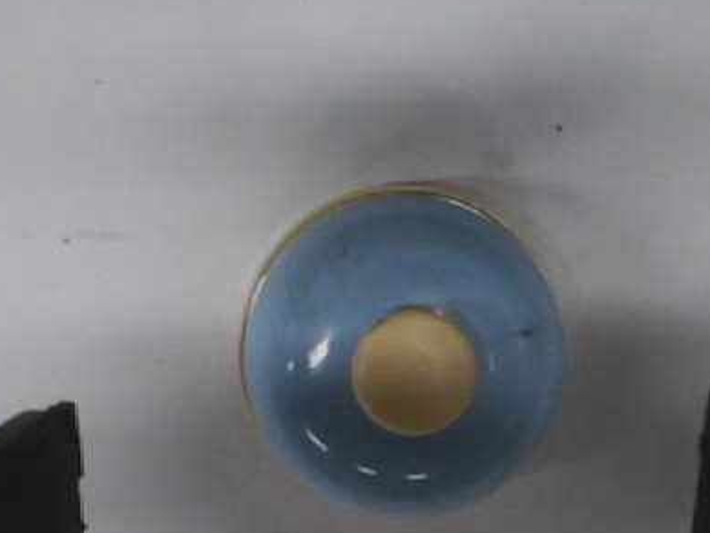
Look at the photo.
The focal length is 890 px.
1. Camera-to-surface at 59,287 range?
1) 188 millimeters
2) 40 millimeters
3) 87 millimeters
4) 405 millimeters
1) 188 millimeters
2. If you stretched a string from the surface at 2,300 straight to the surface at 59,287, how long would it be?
12 millimeters.
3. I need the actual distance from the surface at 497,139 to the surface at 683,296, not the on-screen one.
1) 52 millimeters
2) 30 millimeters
1) 52 millimeters
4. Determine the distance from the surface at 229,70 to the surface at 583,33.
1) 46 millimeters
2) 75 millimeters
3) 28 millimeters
2) 75 millimeters
